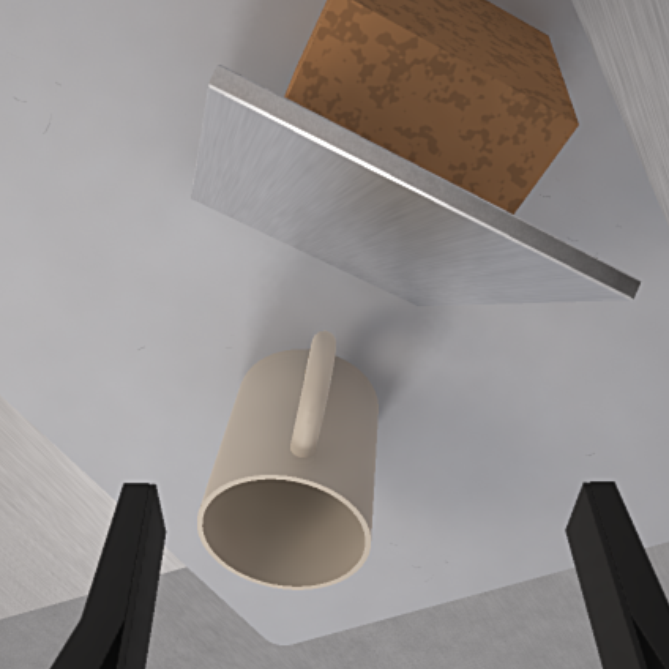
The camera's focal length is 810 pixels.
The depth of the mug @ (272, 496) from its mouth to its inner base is 8 cm.
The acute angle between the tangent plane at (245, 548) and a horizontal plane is 89 degrees.
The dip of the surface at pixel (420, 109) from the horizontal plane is 0 degrees.
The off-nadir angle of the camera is 37 degrees.
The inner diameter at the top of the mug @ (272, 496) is 7 cm.
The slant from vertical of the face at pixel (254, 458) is 1 degree.
